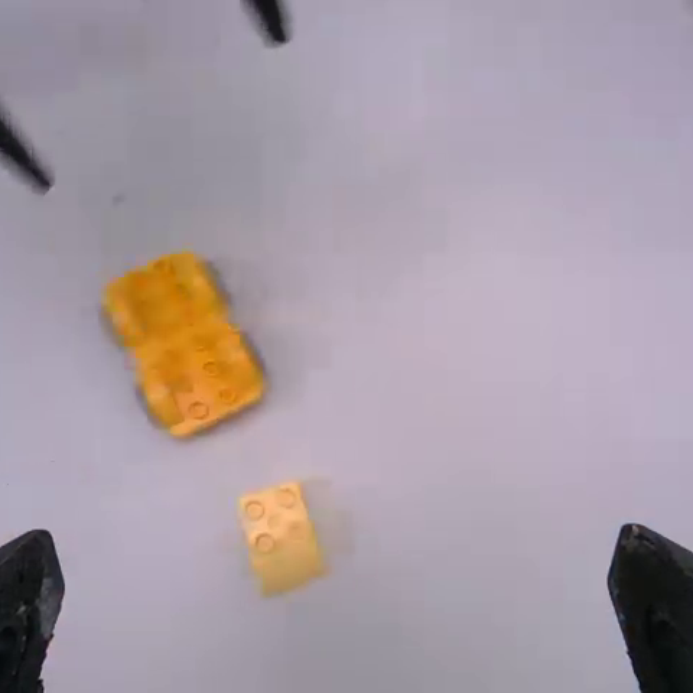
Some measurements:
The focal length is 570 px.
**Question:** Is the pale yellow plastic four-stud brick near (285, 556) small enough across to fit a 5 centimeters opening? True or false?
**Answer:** true

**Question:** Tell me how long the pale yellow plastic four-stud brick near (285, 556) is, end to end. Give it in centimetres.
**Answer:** 5.0

